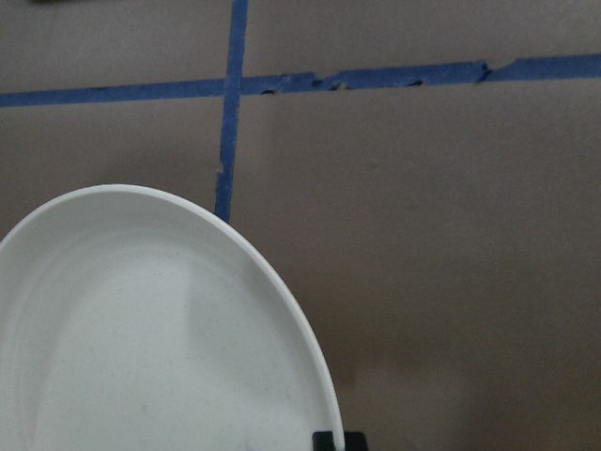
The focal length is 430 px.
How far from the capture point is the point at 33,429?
0.23 meters

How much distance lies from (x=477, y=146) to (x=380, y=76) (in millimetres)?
56

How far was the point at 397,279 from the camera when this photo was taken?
197mm

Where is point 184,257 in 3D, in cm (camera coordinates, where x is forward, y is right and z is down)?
(19.9, -5.4, 1.5)

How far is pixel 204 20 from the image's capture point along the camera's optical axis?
24.4 cm

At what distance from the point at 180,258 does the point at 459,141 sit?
13.6 cm

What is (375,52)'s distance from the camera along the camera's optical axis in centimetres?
20.8

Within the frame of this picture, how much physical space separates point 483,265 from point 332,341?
0.250ft

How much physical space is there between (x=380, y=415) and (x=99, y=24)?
279 mm

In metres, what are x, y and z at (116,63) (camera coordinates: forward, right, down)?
(0.266, -0.113, -0.099)

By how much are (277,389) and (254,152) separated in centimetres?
11.7

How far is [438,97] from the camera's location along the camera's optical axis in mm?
196

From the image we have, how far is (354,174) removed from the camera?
0.681 feet

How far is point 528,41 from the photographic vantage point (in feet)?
0.60

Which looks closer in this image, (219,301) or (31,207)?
(219,301)

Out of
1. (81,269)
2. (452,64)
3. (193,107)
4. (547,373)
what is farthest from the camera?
(193,107)

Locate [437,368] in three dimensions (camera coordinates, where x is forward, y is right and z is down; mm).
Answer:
(189, 59, 63)

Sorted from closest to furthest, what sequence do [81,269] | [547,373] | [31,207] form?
[547,373]
[81,269]
[31,207]

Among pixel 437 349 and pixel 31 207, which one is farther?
pixel 31 207

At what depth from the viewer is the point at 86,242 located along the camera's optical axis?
209 millimetres

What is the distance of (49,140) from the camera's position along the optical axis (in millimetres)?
282

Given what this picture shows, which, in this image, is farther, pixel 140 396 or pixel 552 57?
pixel 140 396

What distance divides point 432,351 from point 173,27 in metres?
0.22
